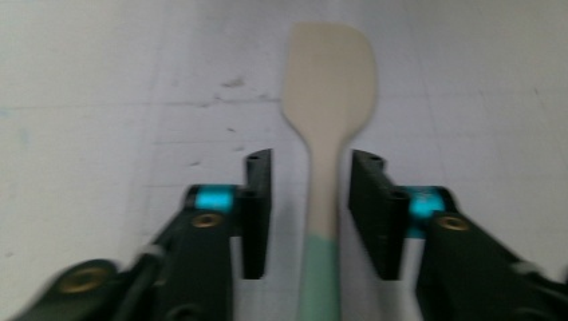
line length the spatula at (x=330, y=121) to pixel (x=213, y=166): 5.2 cm.
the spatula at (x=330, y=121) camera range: 12.4 cm.
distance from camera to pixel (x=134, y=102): 13.4 cm.
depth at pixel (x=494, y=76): 12.9 cm.
